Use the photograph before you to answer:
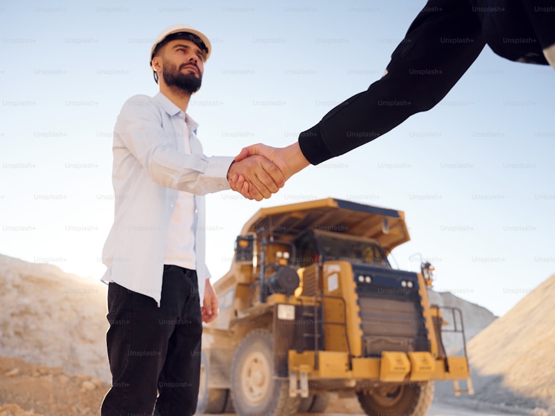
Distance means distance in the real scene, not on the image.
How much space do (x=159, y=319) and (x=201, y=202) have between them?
0.73 metres

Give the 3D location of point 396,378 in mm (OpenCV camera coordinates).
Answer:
(1494, 2142, 5870)

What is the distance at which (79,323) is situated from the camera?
691 inches

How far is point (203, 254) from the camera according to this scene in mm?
2344

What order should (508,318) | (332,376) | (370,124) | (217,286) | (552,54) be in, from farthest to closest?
(508,318) → (217,286) → (332,376) → (370,124) → (552,54)

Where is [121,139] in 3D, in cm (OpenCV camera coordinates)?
(-74, -33, 219)

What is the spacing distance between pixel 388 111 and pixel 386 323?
552cm

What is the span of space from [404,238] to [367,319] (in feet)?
6.41

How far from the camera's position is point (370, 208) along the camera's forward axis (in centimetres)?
724

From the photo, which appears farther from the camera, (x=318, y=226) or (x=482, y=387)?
(x=482, y=387)

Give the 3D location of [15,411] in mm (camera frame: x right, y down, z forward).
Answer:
(-3019, 2342, 5297)

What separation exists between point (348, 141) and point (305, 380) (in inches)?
184

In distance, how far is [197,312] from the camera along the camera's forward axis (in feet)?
7.22

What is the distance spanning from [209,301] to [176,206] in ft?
2.25

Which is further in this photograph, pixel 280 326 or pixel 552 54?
pixel 280 326

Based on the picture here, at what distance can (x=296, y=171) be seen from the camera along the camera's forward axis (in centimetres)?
185

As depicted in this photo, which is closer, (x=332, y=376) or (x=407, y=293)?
(x=332, y=376)

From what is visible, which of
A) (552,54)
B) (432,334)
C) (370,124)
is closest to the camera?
(552,54)

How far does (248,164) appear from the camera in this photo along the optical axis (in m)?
1.97

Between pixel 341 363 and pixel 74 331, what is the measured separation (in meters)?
14.3

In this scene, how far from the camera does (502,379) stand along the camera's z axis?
12.0 meters

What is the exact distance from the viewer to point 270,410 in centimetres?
601

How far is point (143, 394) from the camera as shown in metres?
1.87
